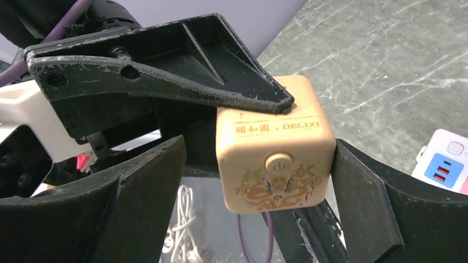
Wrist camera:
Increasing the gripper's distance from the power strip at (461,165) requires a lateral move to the left.
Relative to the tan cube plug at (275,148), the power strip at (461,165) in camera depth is farther.
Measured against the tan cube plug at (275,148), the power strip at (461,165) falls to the right in the image.
